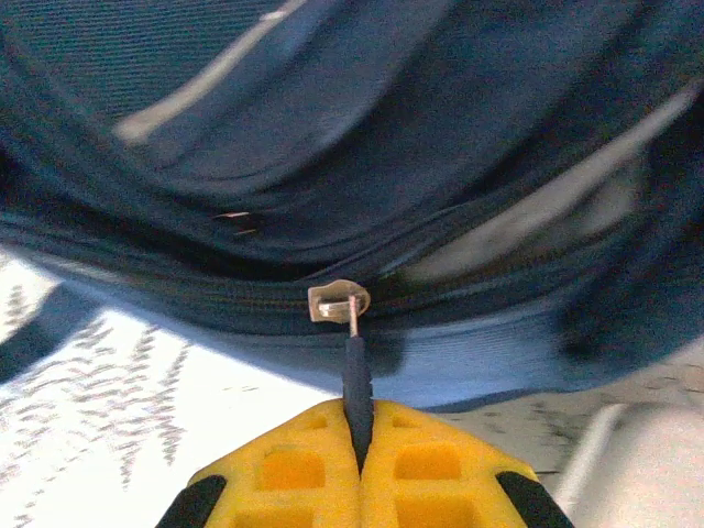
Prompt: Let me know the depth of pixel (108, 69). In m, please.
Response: The depth of pixel (108, 69) is 0.137m.

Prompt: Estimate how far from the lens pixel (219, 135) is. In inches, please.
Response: The estimated depth of pixel (219, 135) from the camera is 5.3in.

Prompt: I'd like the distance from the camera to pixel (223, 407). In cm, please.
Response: From the lens, pixel (223, 407) is about 16.0cm away.

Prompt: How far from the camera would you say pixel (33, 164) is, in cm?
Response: From the lens, pixel (33, 164) is about 14.8cm away.

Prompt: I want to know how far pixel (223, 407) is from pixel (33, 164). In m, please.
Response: The real-world distance between pixel (223, 407) and pixel (33, 164) is approximately 0.110m.

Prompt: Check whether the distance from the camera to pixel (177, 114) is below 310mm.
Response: Yes.

